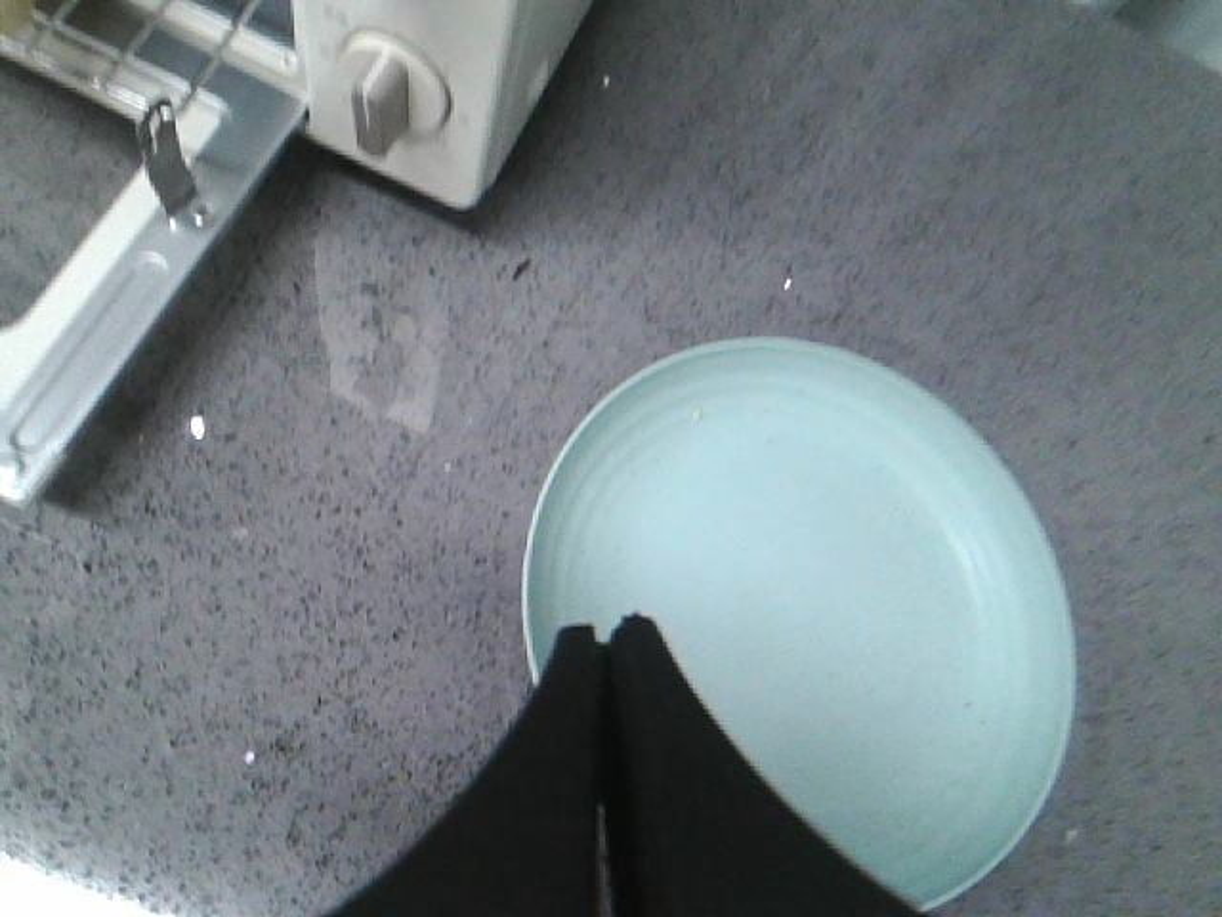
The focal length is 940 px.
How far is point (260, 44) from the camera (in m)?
0.330
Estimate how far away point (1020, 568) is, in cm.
35.8
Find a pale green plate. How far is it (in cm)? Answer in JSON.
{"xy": [837, 558], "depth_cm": 35.7}
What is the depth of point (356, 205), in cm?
36.6
